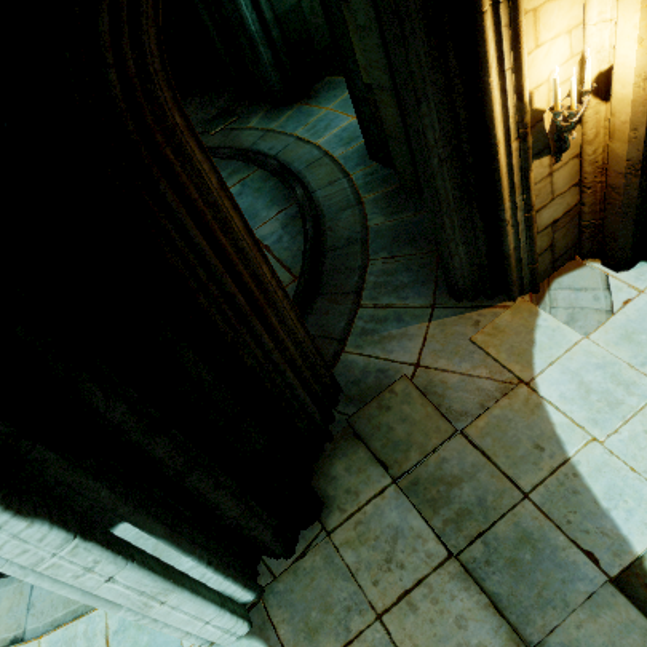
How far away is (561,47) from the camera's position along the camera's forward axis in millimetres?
4030

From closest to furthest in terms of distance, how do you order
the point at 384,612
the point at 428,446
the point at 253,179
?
the point at 384,612, the point at 428,446, the point at 253,179

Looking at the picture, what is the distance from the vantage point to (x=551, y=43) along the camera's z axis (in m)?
3.97

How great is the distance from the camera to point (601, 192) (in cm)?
512

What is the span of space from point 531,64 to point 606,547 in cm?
379

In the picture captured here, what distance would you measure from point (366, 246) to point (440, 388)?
2.53 metres

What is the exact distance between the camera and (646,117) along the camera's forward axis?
4.22 metres

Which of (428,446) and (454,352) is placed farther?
(454,352)

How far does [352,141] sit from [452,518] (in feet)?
21.8

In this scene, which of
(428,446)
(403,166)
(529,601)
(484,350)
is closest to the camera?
(529,601)

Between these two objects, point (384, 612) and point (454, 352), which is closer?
point (384, 612)

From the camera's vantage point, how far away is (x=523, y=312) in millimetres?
5683

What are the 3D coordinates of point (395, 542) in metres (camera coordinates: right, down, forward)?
(0.62, 1.90, 4.68)

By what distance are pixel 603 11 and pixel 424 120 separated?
1.50 meters

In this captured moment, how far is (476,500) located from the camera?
4691mm

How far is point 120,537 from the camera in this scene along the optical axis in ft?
11.0

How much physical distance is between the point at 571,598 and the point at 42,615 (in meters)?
4.99

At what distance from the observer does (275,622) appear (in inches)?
182

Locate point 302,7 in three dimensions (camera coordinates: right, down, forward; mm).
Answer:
(-434, -6515, 10028)

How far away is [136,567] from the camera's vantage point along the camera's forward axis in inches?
132

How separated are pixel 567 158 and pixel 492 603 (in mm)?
3922

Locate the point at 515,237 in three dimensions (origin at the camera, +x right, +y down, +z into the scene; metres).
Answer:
(1.92, -0.89, 5.20)

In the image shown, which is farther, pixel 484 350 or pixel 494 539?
pixel 484 350
